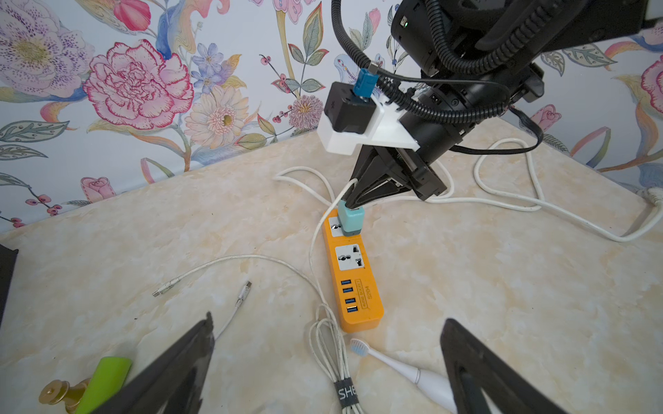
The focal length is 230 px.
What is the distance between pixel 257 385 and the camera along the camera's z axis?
257 millimetres

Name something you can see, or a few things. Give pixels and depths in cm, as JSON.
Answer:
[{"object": "orange power strip", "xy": [353, 283], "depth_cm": 28.9}, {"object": "teal USB adapter", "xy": [351, 218], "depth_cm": 30.7}]

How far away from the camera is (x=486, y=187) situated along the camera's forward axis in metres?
0.414

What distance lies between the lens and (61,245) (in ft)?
1.267

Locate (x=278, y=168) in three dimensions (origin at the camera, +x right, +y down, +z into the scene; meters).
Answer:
(-0.104, -0.065, 0.482)

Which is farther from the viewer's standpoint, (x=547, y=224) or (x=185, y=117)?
(x=185, y=117)

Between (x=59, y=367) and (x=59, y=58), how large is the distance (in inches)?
15.24

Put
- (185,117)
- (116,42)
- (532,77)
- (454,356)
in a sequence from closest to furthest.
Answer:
(454,356) < (532,77) < (116,42) < (185,117)

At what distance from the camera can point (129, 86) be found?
0.385 meters

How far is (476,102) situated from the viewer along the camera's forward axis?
0.197 metres

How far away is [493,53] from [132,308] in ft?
1.571

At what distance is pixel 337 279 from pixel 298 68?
1.352ft

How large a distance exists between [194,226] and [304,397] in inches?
11.71

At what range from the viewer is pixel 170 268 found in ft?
1.150

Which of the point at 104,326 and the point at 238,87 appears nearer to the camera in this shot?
the point at 104,326

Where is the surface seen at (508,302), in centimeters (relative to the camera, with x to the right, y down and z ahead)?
(23.1, 12.1, 29.9)

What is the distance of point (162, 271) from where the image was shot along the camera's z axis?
34.8 centimetres

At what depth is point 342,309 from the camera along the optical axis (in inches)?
10.64
